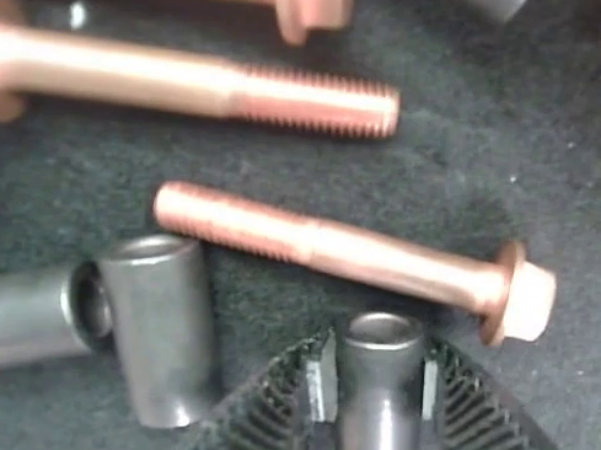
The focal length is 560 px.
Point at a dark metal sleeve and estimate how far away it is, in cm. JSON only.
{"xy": [380, 405], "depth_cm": 11.8}
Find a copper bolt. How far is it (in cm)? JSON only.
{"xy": [350, 257], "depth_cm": 12.5}
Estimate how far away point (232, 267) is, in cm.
14.1
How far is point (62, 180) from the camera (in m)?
0.14
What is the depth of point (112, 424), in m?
0.15
